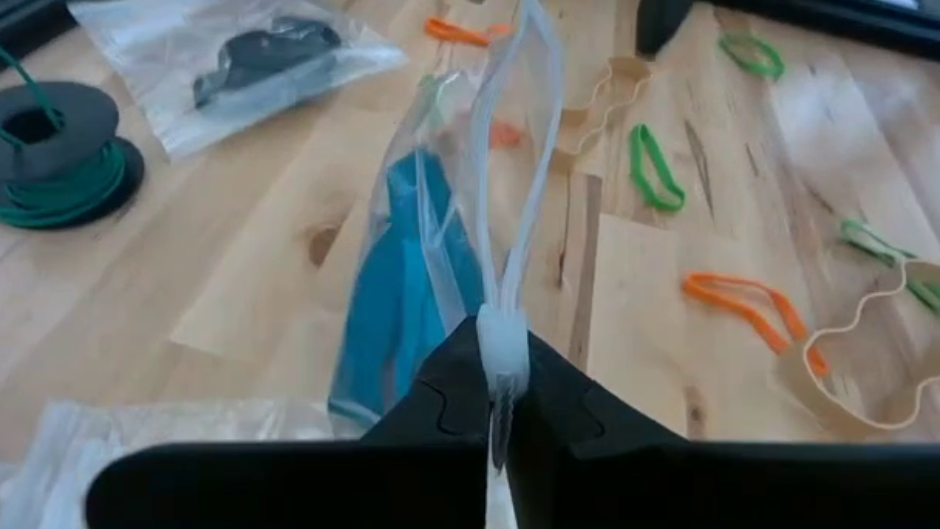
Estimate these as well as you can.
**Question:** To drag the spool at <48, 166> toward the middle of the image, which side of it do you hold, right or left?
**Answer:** right

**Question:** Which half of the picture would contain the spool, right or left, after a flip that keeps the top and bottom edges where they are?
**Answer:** right

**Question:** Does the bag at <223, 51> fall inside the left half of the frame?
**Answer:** yes

